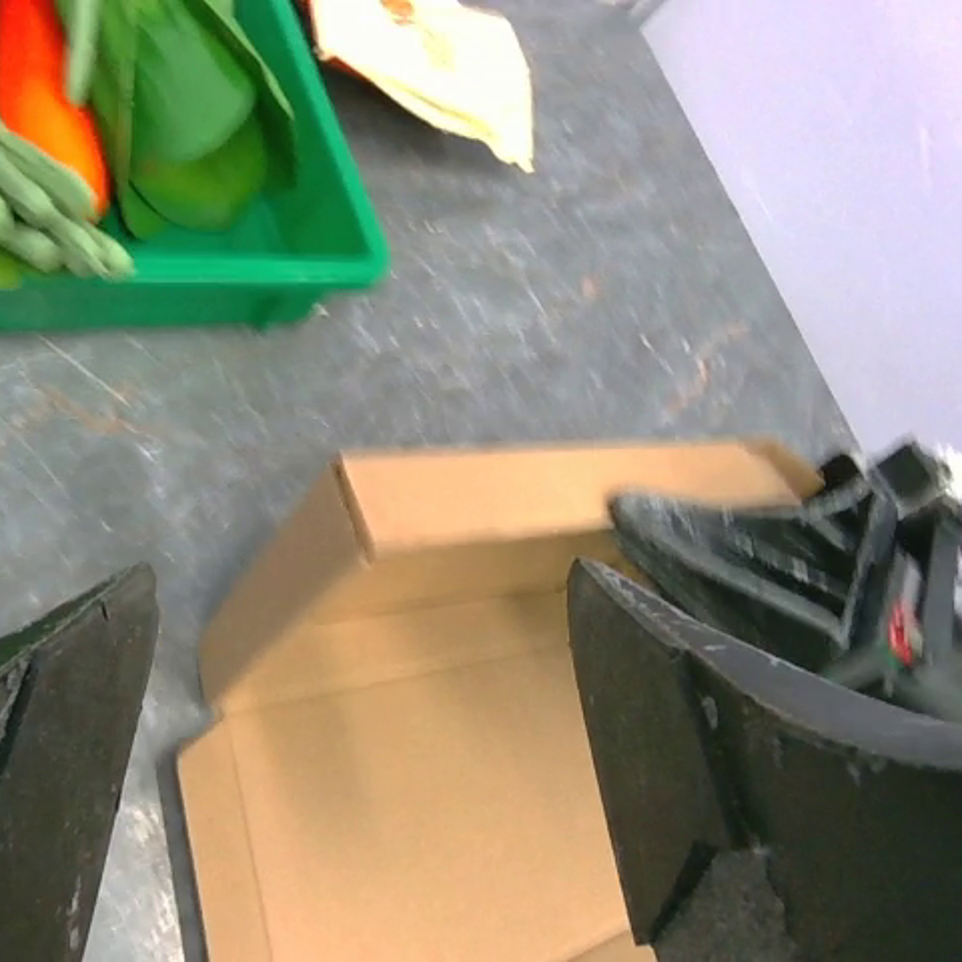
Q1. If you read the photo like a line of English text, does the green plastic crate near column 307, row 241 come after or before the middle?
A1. Before.

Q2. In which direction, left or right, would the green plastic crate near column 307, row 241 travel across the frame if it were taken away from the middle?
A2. Left.

